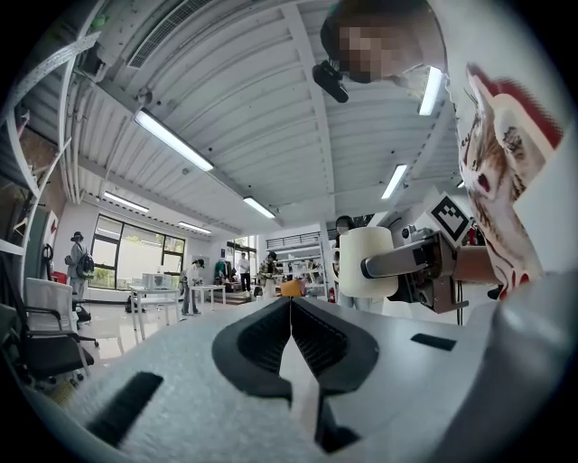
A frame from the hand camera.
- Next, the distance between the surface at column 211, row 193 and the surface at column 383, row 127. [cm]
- ~372cm
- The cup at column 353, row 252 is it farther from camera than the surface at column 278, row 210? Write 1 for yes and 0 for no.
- 0
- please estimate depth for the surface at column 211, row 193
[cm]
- 298cm, roughly.
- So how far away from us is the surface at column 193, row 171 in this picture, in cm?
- Roughly 221cm from the viewpoint.
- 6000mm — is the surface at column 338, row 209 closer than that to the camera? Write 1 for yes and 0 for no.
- 1
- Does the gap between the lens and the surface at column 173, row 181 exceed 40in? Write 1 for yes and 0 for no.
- 1
